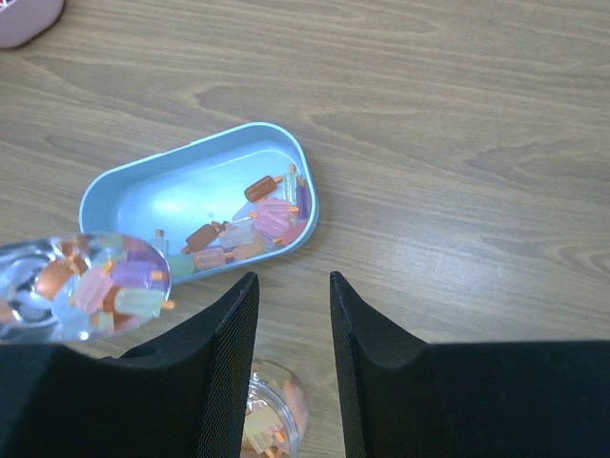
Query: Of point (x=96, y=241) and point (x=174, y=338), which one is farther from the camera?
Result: point (x=96, y=241)
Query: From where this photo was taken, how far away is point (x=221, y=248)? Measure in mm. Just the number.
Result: 314
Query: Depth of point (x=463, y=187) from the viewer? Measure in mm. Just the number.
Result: 300
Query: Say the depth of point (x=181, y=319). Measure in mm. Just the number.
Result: 327
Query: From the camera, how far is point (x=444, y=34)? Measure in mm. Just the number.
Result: 311
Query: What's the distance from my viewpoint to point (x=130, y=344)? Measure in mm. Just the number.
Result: 331
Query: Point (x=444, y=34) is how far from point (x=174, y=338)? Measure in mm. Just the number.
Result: 329
